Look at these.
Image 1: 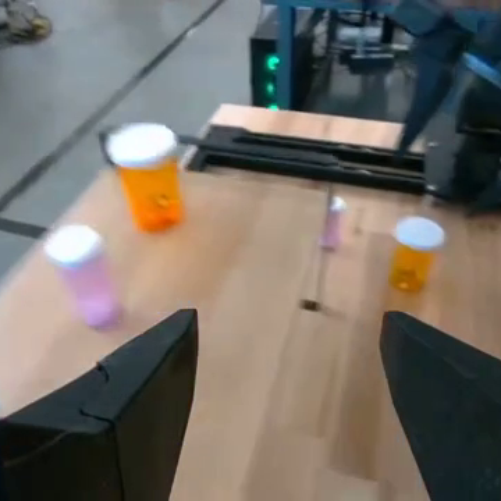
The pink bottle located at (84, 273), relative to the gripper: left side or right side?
left
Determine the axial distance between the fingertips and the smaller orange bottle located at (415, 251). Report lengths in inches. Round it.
~13 in
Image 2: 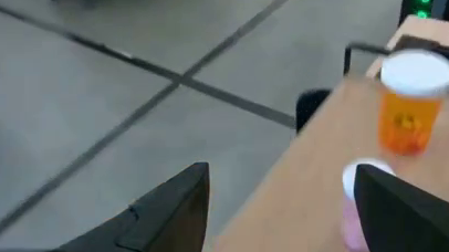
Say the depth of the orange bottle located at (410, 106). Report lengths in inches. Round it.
~9 in
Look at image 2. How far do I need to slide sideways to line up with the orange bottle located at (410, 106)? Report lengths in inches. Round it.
right by 4 in
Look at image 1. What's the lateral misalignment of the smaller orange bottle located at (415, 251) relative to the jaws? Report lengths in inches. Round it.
right by 6 in
